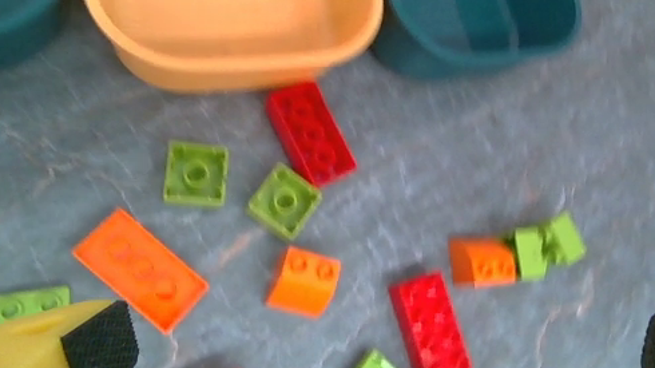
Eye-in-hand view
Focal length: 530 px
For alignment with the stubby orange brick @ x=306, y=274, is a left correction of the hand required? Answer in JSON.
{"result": true}
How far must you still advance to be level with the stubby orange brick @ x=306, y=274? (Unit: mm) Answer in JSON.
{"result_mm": 158}
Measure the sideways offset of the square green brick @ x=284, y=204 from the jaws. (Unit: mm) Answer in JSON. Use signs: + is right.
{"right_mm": -62}
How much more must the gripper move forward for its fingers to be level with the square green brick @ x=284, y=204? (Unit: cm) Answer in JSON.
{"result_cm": 19.1}
